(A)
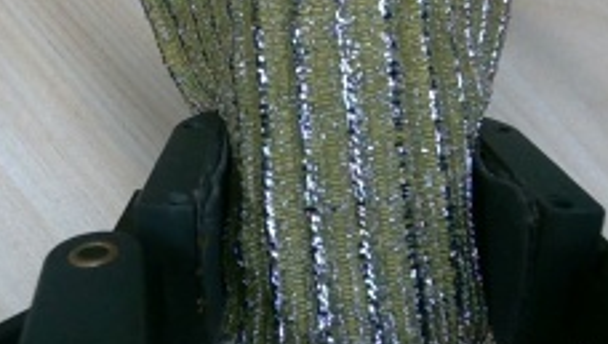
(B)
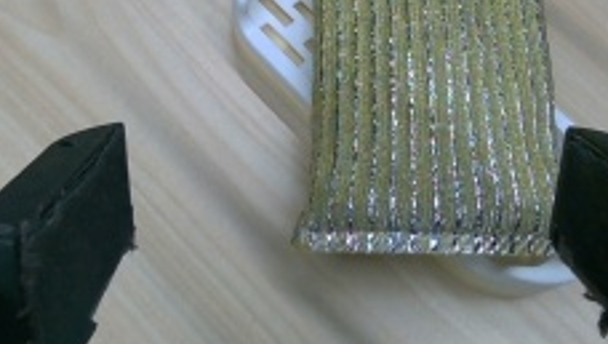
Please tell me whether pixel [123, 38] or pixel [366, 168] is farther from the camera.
Pixel [123, 38]
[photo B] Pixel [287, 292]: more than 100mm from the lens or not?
Yep
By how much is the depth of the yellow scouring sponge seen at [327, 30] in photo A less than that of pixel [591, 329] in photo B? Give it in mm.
136mm
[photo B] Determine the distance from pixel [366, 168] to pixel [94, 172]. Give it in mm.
112mm
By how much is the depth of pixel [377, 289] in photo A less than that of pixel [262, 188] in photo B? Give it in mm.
135mm
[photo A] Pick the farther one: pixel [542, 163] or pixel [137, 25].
Pixel [137, 25]
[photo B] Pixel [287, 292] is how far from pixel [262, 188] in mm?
38mm
